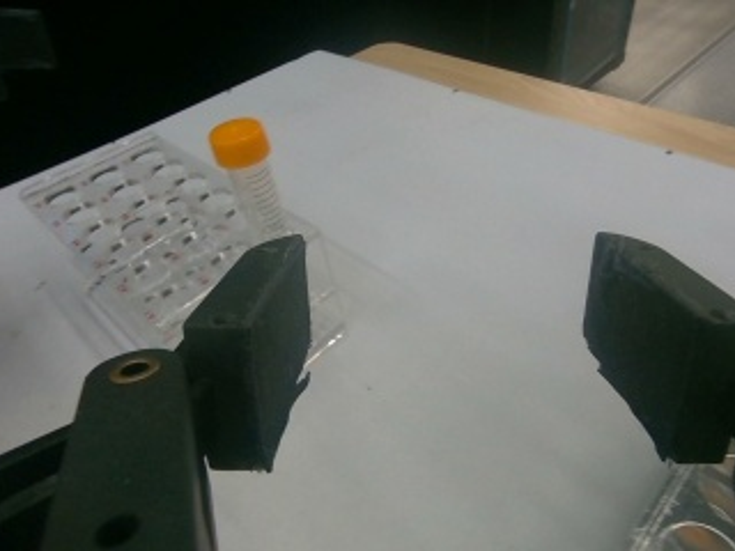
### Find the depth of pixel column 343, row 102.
47.5 centimetres.

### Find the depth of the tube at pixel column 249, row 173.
19.4 centimetres.

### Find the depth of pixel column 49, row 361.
28.8 centimetres.

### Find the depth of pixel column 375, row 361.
25.5 centimetres.

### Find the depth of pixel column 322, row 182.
38.1 centimetres.

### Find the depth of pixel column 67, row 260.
35.3 centimetres.

